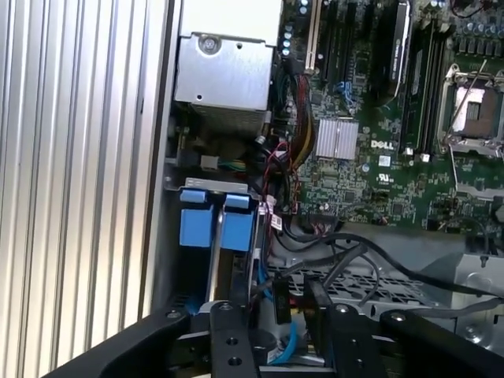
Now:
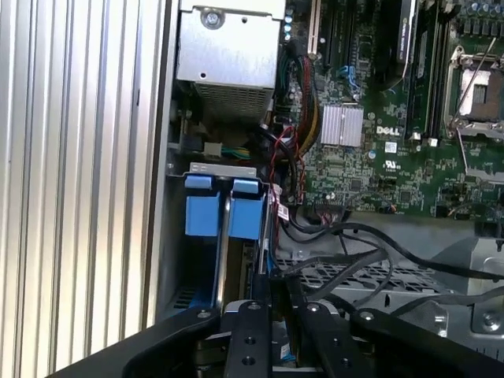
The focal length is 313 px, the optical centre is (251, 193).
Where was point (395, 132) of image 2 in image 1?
[389, 146]
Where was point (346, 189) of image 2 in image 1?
[339, 200]
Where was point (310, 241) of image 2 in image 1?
[303, 250]
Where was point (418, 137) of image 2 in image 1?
[411, 152]
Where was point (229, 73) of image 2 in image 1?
[224, 95]
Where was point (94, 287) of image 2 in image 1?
[95, 287]
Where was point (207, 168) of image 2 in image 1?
[201, 183]
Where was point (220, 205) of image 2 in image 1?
[213, 217]
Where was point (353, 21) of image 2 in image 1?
[350, 38]
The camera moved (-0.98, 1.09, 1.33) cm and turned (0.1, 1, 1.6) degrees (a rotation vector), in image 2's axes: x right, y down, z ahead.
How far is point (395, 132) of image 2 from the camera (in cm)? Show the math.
Match in image 1: (389, 146)
Lens distortion: small
Corrected for the turn = (389, 146) rotated by (-0.1, -1, -1.6) degrees = (381, 143)
Disparity in x = 381 − 395 = -14 px
Pixels from centre = 381 − 251 = 130 px
Depth = (focal length × move right − pixels from centre × move ahead) / disparity = (313 × (-0.98) − 130 × 1.33) / (-14) = (-306.74 − 172.9) / (-14) = -479.64 / (-14) = 34.3 cm
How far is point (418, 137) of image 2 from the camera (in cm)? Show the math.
Match in image 1: (411, 152)
Lens distortion: small
Corrected for the turn = (411, 152) rotated by (-0.1, -1, -1.6) degrees = (403, 149)
Disparity in x = 403 − 418 = -15 px
Pixels from centre = 403 − 251 = 152 px
Depth = (focal length × move right − pixels from centre × move ahead) / disparity = (313 × (-0.98) − 152 × 1.33) / (-15) = (-306.74 − 202.16) / (-15) = -508.9 / (-15) = 33.9 cm
